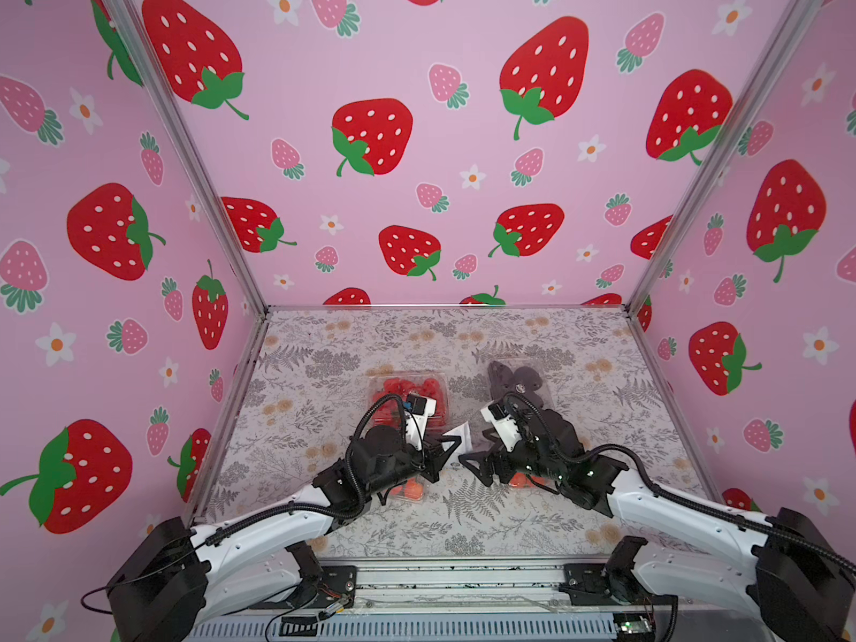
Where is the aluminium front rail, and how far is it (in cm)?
(400, 599), 74.6 cm
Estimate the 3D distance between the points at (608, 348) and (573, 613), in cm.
69.3
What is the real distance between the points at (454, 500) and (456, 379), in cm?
32.6
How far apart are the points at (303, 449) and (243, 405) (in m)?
0.221
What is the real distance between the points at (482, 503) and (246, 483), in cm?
53.6
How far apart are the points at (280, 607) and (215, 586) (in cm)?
35.4
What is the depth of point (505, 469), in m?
0.705
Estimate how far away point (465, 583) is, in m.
0.768
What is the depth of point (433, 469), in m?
0.666
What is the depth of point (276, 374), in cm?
108.0
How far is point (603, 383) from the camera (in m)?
1.063
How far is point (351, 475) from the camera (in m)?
0.602
